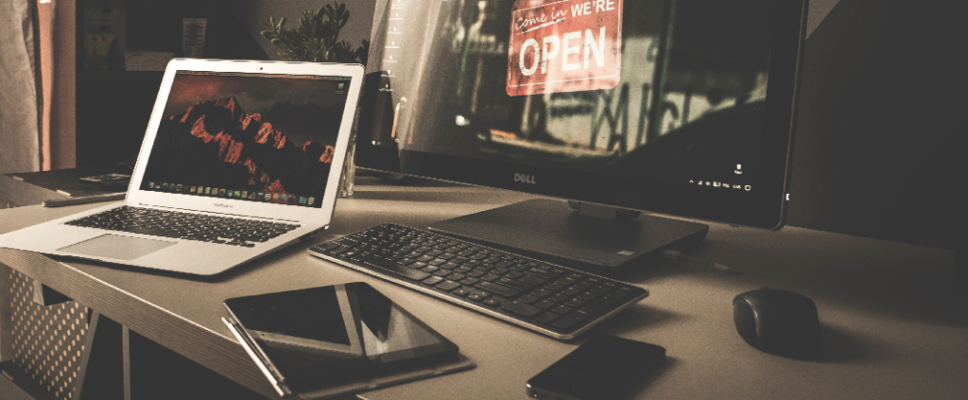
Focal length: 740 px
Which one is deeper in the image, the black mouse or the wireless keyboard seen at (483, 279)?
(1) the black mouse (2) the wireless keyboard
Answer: (2)
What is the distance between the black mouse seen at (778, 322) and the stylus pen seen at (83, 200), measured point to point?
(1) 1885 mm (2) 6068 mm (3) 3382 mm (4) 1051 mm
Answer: (4)
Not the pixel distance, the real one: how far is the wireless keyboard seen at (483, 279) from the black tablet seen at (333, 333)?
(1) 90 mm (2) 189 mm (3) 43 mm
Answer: (2)
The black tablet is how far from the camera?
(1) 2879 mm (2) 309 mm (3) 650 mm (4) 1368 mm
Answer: (3)
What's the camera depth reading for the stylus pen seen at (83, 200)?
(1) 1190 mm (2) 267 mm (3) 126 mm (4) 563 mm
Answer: (1)
